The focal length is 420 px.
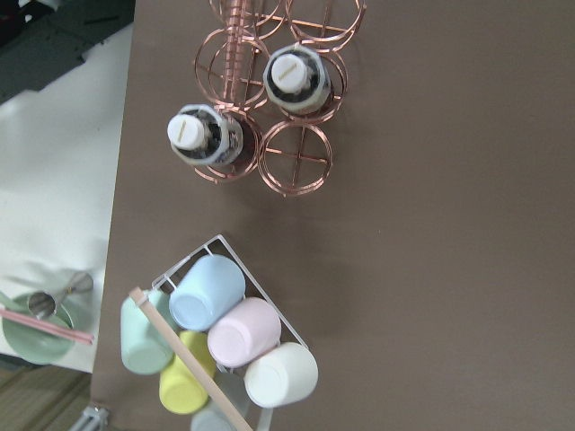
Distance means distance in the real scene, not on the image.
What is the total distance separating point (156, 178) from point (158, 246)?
0.10 m

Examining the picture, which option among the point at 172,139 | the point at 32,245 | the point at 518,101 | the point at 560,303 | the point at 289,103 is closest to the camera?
the point at 172,139

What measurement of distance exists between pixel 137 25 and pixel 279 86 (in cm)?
27.2

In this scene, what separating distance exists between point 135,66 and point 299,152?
0.26m

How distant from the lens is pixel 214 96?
57.6cm

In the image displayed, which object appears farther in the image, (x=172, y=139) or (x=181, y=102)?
(x=181, y=102)

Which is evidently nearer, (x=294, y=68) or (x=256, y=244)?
(x=294, y=68)

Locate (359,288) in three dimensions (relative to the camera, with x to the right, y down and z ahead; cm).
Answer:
(10.5, 10.4, 61.2)

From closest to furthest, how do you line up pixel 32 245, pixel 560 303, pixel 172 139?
pixel 172 139
pixel 560 303
pixel 32 245

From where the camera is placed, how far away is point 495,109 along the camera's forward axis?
552 mm

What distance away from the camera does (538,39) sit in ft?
1.75

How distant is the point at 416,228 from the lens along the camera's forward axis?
589 millimetres

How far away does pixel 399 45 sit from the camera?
54.7 cm

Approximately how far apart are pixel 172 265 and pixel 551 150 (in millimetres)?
552

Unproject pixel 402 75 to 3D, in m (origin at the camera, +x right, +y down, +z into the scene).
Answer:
(0.152, -0.188, 0.553)

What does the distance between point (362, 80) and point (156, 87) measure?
0.28 meters

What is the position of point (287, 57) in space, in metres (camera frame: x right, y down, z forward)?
(0.000, -0.157, 0.410)

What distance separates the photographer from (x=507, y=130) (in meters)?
0.56

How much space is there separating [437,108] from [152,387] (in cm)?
60.2

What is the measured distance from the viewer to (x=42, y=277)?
74.1cm

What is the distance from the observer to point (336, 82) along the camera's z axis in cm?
56.2

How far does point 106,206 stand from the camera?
712mm
